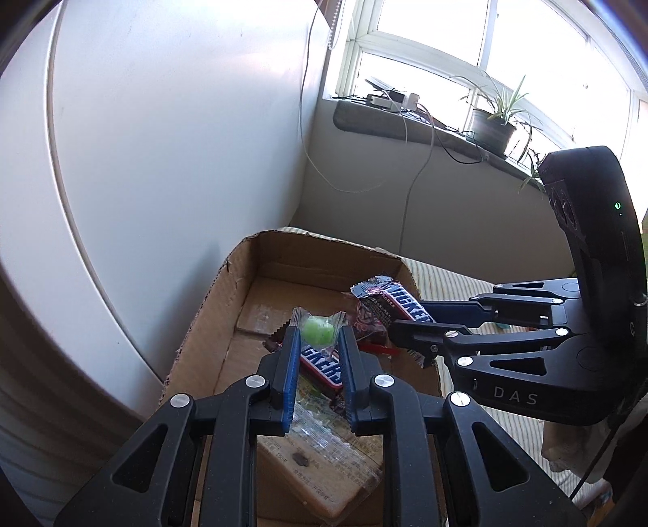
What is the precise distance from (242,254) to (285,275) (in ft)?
0.20

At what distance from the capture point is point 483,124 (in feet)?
1.63

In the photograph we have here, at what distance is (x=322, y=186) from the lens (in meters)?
0.66

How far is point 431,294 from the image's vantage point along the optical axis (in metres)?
0.31

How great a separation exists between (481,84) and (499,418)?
151.5cm

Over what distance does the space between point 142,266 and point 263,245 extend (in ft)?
0.45

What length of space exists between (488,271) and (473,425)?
840 millimetres

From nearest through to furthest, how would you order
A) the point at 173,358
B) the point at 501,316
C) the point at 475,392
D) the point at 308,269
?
the point at 475,392 → the point at 501,316 → the point at 173,358 → the point at 308,269

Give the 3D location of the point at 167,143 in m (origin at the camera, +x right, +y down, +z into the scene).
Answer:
(-0.093, -0.076, 0.117)

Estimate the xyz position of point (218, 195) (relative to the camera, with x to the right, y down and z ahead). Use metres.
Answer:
(-0.095, -0.069, 0.214)

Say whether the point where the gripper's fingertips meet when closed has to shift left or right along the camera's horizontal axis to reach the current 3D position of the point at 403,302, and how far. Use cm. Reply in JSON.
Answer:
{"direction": "right", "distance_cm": 5.5}

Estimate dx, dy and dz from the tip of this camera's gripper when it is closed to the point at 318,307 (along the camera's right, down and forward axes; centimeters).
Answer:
(-0.1, 0.5, 12.6)

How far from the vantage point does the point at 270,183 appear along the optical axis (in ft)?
1.22

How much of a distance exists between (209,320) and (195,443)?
0.12 meters

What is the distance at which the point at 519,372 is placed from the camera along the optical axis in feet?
0.21

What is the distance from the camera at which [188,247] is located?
0.18 meters

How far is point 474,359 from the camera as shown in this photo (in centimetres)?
8.6

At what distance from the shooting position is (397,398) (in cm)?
6.7

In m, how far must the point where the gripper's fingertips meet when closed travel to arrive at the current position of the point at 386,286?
0.06

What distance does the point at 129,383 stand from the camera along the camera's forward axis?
112 millimetres

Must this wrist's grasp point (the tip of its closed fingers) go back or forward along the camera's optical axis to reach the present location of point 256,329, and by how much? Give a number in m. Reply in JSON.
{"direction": "forward", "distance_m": 0.087}

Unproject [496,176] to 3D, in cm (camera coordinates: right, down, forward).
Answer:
(49.3, -25.7, 52.8)

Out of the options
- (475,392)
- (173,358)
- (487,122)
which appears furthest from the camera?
(487,122)

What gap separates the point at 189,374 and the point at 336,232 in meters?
0.64

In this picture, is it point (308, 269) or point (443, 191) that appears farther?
point (443, 191)

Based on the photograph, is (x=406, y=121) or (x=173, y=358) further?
(x=406, y=121)

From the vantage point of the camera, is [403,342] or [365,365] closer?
[365,365]
